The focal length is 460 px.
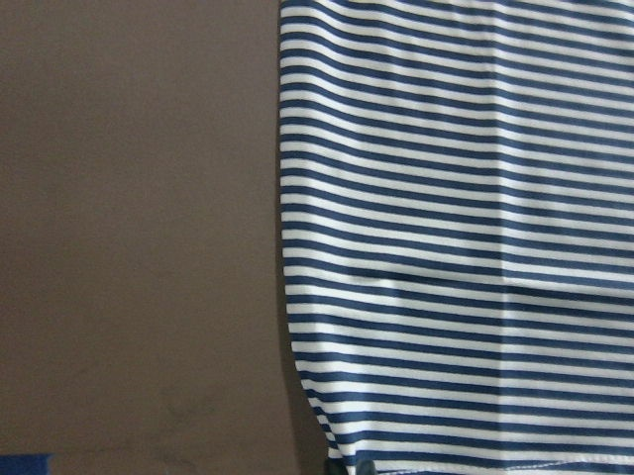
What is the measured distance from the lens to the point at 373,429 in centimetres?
17.0

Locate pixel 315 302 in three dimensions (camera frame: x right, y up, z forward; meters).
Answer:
(-0.001, -0.023, 0.169)

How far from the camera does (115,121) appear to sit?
0.548 feet

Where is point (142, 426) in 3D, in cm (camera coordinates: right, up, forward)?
(-6.1, -6.5, 16.0)

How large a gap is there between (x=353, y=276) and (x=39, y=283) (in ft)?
0.365

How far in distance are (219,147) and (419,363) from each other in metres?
0.110

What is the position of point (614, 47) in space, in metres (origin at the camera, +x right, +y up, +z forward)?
(0.131, 0.085, 0.201)

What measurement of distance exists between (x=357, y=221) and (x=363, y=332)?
42 millimetres

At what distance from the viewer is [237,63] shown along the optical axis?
17.3 cm

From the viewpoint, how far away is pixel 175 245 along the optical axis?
166 millimetres

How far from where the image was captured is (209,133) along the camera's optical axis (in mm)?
170

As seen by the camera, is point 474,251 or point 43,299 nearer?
point 43,299

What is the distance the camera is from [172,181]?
0.549ft

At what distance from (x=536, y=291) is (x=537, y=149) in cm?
5.9

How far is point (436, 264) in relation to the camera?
179mm

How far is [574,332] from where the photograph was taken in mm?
184

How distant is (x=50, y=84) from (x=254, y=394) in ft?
0.439

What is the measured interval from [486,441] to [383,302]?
66mm

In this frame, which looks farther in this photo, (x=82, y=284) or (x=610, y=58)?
(x=610, y=58)

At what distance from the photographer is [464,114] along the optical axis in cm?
18.9
